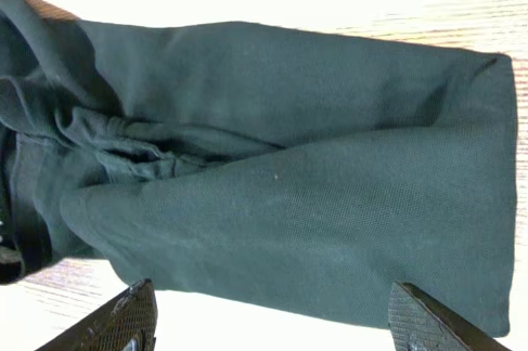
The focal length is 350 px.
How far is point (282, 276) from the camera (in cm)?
19.1
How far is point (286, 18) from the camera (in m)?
0.185
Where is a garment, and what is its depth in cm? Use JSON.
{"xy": [270, 163], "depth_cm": 17.3}
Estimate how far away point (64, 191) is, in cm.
21.9
